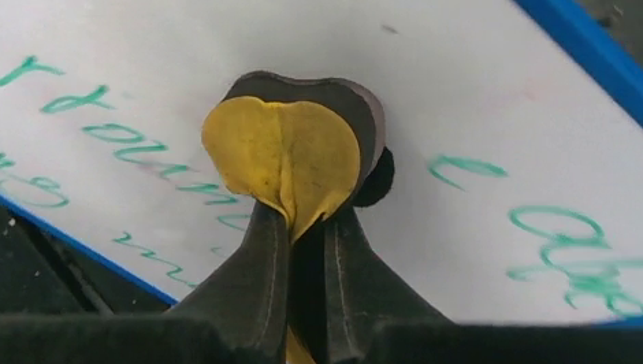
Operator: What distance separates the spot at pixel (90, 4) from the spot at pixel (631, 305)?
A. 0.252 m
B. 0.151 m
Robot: B
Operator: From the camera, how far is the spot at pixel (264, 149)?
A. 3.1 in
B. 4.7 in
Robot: B
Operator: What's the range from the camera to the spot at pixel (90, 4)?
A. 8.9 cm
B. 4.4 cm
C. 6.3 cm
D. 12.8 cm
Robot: D
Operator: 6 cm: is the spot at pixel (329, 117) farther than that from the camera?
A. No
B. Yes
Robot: B
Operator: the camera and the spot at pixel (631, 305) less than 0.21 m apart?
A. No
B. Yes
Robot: B
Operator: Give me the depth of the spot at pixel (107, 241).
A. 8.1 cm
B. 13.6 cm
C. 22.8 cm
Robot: C
